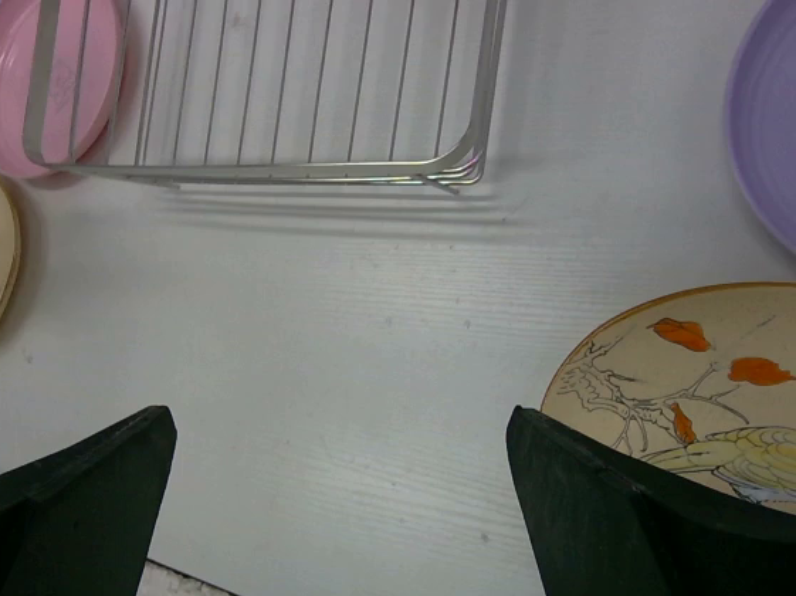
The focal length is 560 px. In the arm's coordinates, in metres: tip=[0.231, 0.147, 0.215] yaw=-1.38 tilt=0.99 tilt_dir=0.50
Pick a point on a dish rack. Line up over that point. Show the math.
Dish rack: pixel (243, 91)
Spot straight below the gripper: (492, 392)
Error right in the image ≈ -0.180 m
Error up in the image ≈ 0.231 m
Image right, in the arm's axes = (cos(yaw), sin(yaw)) = (cos(-1.38), sin(-1.38)) = (0.190, -0.982)
Image up, in the arm's axes = (-sin(yaw), cos(yaw)) = (0.982, 0.190)
Move = error right * image right + error up * image up = -0.180 * (0.190, -0.982) + 0.231 * (0.982, 0.190) = (0.193, 0.221) m
Goal = tip + move = (0.231, 0.147) + (0.193, 0.221) = (0.424, 0.368) m
Length of the move = sqrt(0.193^2 + 0.221^2) = 0.293 m
Lined up before the move (within 0.02 m)? 0.293 >= 0.02, so no
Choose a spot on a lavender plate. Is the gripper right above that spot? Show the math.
Lavender plate: pixel (762, 78)
Spot straight below the gripper: (492, 392)
Error right in the image ≈ 0.142 m
Error up in the image ≈ 0.161 m
Image right, in the arm's axes = (cos(yaw), sin(yaw)) = (cos(-1.38), sin(-1.38)) = (0.190, -0.982)
Image up, in the arm's axes = (-sin(yaw), cos(yaw)) = (0.982, 0.190)
Move = error right * image right + error up * image up = 0.142 * (0.190, -0.982) + 0.161 * (0.982, 0.190) = (0.185, -0.109) m
Goal = tip + move = (0.231, 0.147) + (0.185, -0.109) = (0.416, 0.038) m
Length of the move = sqrt(0.185^2 + (-0.109)^2) = 0.215 m
Lined up (within 0.02 m)? 0.215 >= 0.02, so no
